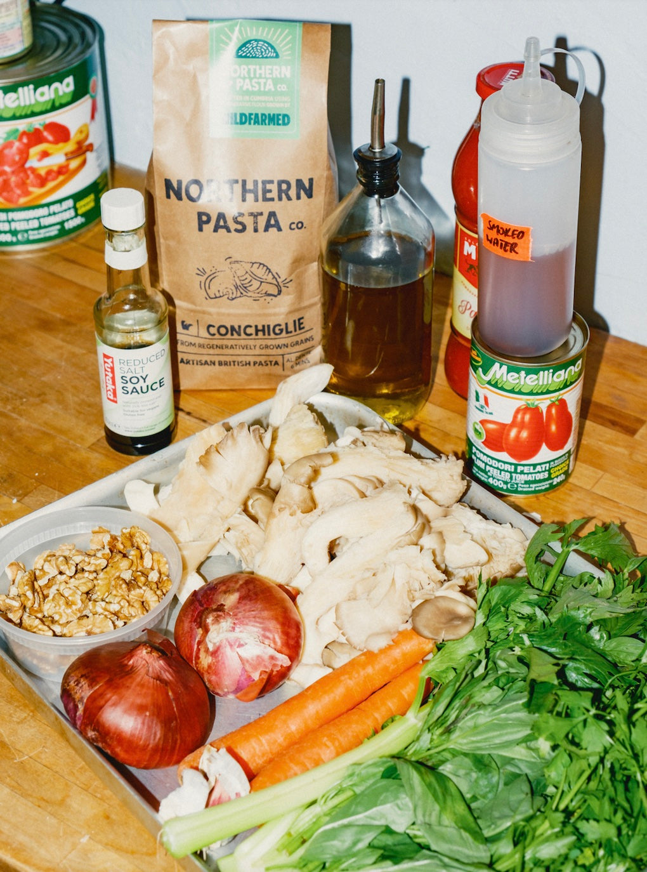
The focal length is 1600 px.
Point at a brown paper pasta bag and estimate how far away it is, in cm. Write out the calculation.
Location: (241, 195)
Opposite edges: (238, 20), (241, 384)
Size in the image = sqrt((241 - 238)**2 + (384 - 20)**2) = 364 px
Actual size ~ 24.8 cm
Depth = focal length * actual size / size in the image = 1600 * 24.8 / 364 = 109.0 cm
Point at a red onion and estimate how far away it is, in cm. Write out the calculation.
Location: (137, 701)
Opposite edges: (66, 669), (207, 732)
Size in the image = sqrt((207 - 66)**2 + (732 - 669)**2) = 154 px
Actual size ~ 8.8 cm
Depth = focal length * actual size / size in the image = 1600 * 8.8 / 154 = 91.4 cm
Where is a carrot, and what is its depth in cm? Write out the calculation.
Location: (318, 704)
Opposite edges: (179, 775), (431, 639)
Size in the image = sqrt((431 - 179)**2 + (775 - 639)**2) = 286 px
Actual size ~ 17.0 cm
Depth = focal length * actual size / size in the image = 1600 * 17.0 / 286 = 95.1 cm
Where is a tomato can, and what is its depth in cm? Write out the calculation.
Location: (524, 414)
Opposite edges: (507, 492), (575, 315)
Size in the image = sqrt((575 - 507)**2 + (492 - 315)**2) = 190 px
Actual size ~ 12.2 cm
Depth = focal length * actual size / size in the image = 1600 * 12.2 / 190 = 102.7 cm
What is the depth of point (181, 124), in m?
1.073
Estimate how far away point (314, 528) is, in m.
0.977
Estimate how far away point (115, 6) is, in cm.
131.5
